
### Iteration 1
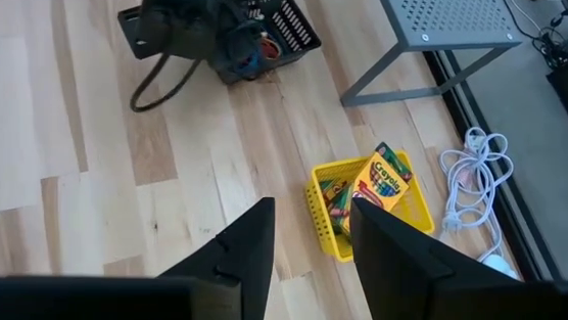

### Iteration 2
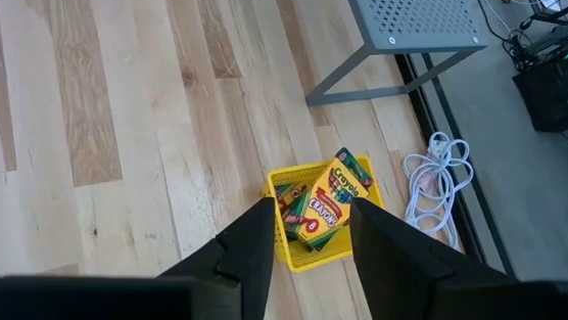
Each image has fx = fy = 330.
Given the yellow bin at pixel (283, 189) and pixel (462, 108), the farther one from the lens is pixel (462, 108).
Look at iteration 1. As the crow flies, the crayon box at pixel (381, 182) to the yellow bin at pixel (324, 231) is 9.4cm.
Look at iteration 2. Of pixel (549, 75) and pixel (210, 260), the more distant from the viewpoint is pixel (549, 75).
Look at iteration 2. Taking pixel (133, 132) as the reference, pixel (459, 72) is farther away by 188.9cm.
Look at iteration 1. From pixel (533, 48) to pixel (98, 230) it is 319.0cm.
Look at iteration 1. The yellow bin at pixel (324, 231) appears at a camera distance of 39.7cm.
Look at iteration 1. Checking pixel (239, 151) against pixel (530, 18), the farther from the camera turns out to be pixel (530, 18).
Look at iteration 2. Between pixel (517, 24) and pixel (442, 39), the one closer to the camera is pixel (442, 39).
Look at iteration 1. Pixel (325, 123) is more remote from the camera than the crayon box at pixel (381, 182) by 8.1cm.
